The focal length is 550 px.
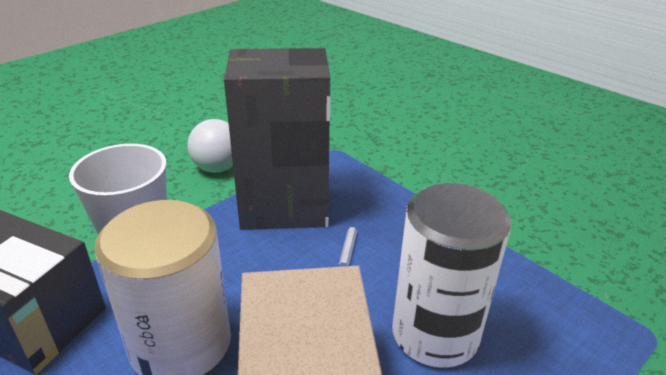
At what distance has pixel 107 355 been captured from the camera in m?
0.40

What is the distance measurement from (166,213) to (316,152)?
15.4cm

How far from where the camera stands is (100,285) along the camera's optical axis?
455mm

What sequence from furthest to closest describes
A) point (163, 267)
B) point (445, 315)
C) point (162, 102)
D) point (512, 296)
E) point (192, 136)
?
point (162, 102), point (192, 136), point (512, 296), point (445, 315), point (163, 267)

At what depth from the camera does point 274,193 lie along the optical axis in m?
0.49

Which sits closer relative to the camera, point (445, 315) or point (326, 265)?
point (445, 315)

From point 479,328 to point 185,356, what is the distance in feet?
0.66

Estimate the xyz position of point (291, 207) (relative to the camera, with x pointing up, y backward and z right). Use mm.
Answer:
(-18, -503, -39)

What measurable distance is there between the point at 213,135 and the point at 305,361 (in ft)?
1.01

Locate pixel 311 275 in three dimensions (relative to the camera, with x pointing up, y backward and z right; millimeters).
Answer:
(-59, -368, -15)

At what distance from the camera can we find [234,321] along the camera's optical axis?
426 mm

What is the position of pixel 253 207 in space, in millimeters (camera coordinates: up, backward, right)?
(-18, -500, -73)

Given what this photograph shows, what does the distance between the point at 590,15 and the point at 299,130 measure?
52.5 cm

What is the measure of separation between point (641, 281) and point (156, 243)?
401mm

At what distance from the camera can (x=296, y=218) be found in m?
0.51

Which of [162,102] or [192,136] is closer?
[192,136]

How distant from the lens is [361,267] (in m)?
0.48

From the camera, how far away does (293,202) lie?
499 millimetres

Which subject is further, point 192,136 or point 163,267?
point 192,136

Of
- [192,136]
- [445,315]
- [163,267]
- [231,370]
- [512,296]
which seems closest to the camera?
[163,267]

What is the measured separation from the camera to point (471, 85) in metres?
0.79

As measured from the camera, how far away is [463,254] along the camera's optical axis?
0.33 metres
